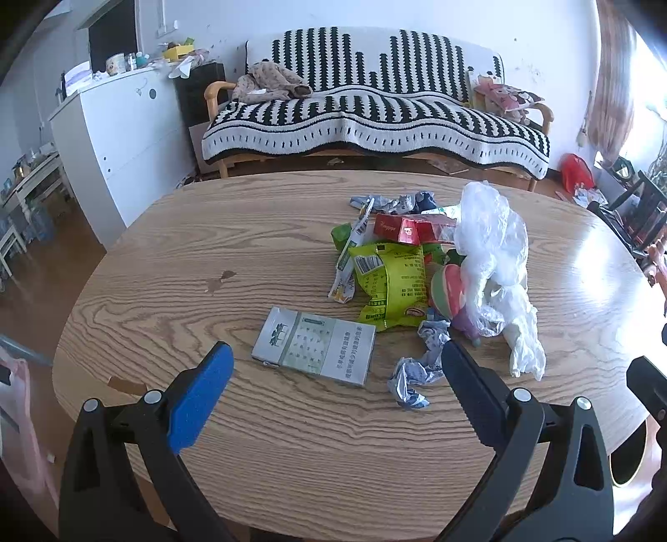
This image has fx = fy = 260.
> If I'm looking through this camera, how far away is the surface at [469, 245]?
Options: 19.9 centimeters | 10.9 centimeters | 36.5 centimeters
19.9 centimeters
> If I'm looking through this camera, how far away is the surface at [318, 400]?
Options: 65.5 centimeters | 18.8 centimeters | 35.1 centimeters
18.8 centimeters
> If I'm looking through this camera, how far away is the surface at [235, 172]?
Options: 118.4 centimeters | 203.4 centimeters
118.4 centimeters
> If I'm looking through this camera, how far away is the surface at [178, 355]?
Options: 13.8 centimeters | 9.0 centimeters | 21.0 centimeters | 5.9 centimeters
21.0 centimeters
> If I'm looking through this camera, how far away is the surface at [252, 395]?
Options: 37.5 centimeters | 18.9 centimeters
18.9 centimeters
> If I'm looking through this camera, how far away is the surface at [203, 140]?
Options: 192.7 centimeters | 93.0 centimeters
93.0 centimeters
